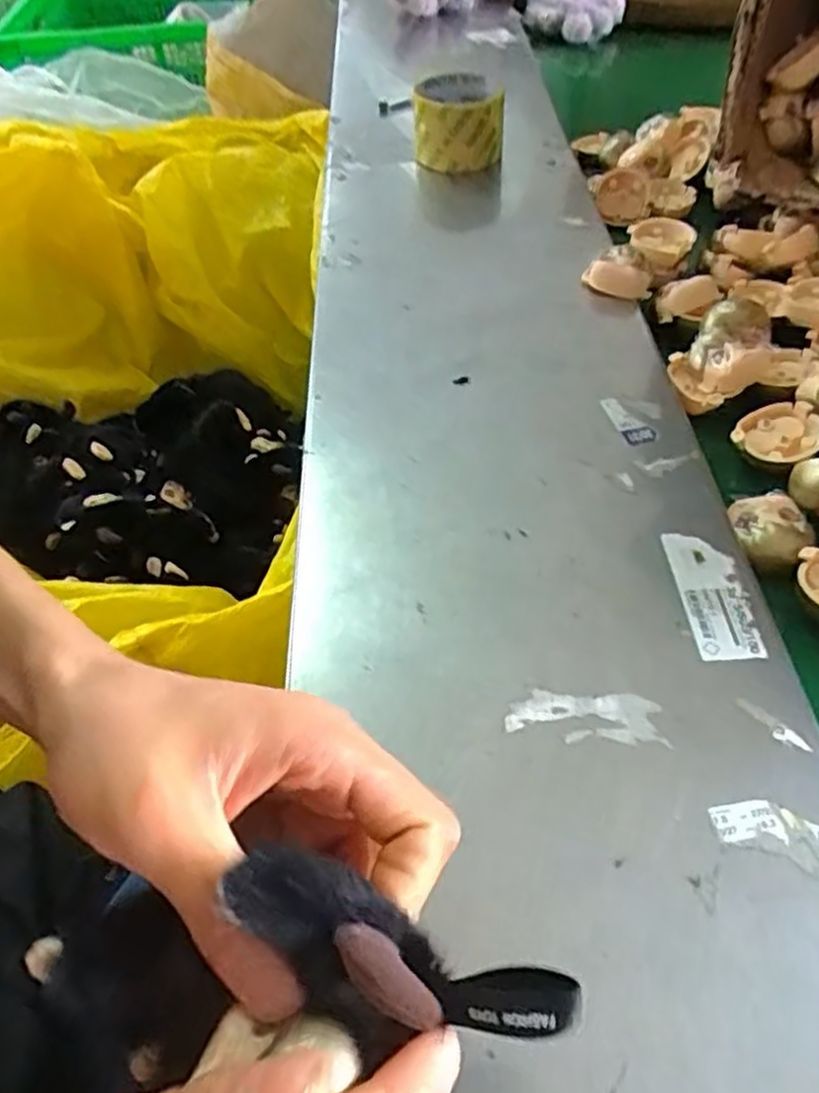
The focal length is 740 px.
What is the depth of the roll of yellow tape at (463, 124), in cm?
70.3
